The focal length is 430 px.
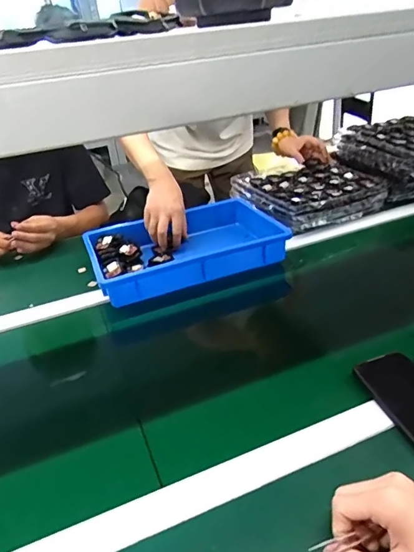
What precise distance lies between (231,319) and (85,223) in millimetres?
576

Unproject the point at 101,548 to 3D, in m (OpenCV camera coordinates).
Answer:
(-0.101, 0.261, 0.413)

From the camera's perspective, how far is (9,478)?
1.585 ft

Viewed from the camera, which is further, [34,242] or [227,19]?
[34,242]

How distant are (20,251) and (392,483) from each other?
83.5 cm

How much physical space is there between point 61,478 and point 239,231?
0.640 m

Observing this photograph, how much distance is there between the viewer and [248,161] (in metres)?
1.525

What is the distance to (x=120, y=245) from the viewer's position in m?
0.918

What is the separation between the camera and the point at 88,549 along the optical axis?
0.413 m

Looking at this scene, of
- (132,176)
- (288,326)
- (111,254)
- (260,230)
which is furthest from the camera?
(288,326)

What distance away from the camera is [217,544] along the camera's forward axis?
40.4 cm

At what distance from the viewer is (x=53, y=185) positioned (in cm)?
117.9

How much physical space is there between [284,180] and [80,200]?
1.916ft

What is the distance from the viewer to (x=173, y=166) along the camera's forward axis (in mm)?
1454

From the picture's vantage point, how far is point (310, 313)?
138.5 centimetres

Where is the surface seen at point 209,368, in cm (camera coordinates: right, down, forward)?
(0.8, 32.0, 149.2)

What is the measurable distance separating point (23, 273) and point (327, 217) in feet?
2.199

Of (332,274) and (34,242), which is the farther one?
(332,274)

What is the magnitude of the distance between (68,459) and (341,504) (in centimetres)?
30.5

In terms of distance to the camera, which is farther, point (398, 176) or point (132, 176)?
point (132, 176)

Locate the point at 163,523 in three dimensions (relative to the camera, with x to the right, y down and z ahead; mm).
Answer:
(-43, 247, 432)

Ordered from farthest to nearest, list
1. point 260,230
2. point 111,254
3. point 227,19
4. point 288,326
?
1. point 288,326
2. point 260,230
3. point 111,254
4. point 227,19

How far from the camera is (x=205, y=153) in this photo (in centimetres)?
140.5
